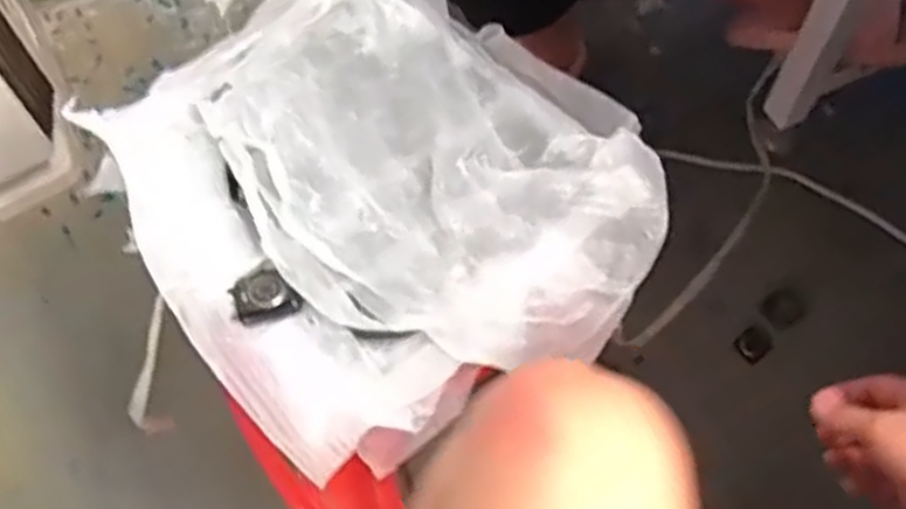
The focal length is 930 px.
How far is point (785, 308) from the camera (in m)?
1.095
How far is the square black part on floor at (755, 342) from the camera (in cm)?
107.4
